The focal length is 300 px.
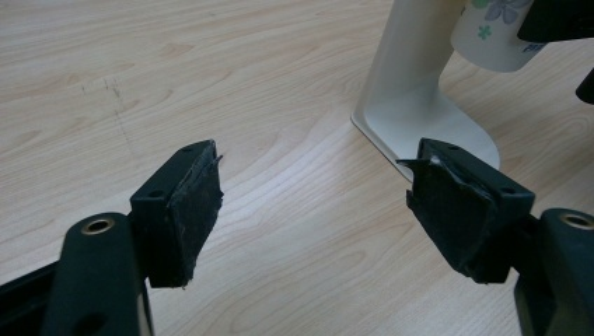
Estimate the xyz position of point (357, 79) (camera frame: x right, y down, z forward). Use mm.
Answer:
(69, -98, 337)

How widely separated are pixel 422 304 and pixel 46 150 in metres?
0.312

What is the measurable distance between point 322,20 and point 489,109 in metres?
0.232

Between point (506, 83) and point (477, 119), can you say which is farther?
point (506, 83)

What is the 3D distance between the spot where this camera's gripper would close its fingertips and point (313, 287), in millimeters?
118

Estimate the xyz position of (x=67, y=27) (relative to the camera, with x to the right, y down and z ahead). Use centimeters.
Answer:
(-26.1, -16.1, 34.5)

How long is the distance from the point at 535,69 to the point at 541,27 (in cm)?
28.5

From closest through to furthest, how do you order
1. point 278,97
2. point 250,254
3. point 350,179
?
point 250,254
point 350,179
point 278,97

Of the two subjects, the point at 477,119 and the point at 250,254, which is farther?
the point at 477,119

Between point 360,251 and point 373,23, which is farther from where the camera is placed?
point 373,23

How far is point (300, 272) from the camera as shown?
0.686 feet

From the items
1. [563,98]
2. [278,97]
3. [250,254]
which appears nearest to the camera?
[250,254]

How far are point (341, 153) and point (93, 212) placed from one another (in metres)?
0.202

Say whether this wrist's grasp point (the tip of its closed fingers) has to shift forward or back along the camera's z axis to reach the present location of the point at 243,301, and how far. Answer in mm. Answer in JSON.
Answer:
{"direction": "forward", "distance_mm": 83}

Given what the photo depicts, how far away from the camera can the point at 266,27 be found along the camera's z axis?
38.1 cm

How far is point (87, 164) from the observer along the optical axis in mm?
243

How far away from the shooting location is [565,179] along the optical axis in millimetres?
279

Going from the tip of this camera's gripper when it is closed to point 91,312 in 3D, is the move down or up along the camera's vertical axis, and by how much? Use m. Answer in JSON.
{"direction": "down", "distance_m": 0.017}

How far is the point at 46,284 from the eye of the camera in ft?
0.205

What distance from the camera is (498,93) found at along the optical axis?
346mm

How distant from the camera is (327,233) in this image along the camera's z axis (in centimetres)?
22.8

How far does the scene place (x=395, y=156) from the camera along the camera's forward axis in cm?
26.6

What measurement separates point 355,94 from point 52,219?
28.4cm

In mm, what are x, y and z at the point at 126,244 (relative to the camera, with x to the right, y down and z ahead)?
(-36, 16, 64)

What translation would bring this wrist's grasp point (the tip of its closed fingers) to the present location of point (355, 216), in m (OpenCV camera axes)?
(0.036, 0.032, 0.126)

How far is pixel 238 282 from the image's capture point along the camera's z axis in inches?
7.95

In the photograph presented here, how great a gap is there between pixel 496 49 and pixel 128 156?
278 mm
